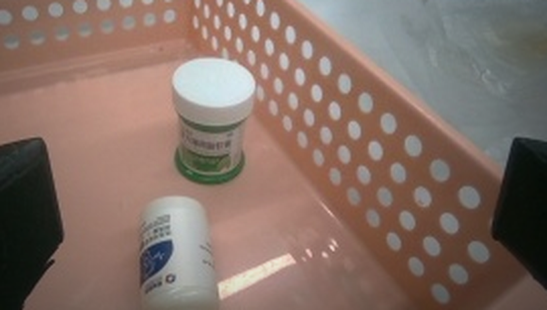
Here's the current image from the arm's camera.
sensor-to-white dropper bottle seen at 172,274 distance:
163 mm
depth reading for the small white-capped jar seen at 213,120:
204 mm
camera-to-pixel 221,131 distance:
210 mm
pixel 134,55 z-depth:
310 mm
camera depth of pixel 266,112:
266 mm
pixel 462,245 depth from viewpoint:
171 mm
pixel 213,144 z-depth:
217 mm
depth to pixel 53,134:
246 mm
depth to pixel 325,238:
223 mm
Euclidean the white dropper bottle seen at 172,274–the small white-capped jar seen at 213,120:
74 mm
